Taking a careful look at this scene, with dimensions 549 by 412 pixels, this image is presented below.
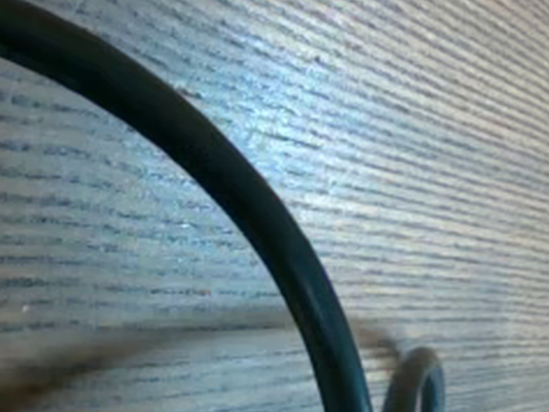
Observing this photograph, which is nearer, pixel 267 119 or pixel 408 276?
pixel 267 119

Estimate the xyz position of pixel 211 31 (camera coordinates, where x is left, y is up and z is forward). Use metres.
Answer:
(0.008, 0.024, 0.106)

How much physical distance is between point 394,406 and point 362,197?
5.4 cm

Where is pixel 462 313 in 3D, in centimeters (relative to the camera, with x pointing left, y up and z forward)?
(-4.7, -2.7, 18.5)

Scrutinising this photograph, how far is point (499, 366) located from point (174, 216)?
137 millimetres

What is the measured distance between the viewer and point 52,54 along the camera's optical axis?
0.078m

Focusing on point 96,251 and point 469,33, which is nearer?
point 96,251

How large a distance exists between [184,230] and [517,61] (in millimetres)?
91

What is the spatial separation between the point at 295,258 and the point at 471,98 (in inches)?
3.30

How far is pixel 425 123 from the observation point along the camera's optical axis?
0.485ft

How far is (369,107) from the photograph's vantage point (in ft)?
0.440

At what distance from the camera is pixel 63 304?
10.3 cm

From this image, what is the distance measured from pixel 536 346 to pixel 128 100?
0.609 feet

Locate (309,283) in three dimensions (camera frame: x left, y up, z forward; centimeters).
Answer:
(-0.4, -0.9, 8.9)

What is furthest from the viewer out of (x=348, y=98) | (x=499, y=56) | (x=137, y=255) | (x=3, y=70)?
(x=499, y=56)

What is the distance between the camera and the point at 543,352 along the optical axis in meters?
0.236

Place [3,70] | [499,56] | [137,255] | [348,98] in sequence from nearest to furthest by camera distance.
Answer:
[3,70]
[137,255]
[348,98]
[499,56]

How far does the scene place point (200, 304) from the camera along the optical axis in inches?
4.75

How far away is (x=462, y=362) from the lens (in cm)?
19.4

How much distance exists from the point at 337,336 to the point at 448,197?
7.9 centimetres

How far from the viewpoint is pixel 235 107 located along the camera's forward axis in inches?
4.45

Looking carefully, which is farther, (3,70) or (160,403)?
(160,403)

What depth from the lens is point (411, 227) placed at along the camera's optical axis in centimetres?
15.6
